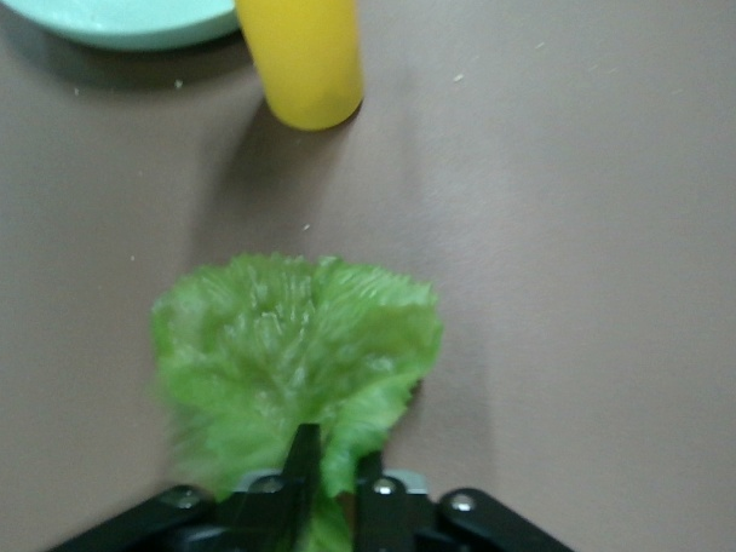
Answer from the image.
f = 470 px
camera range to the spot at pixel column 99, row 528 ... 101 mm
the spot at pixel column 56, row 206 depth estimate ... 208 mm
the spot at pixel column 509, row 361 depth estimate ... 172 mm
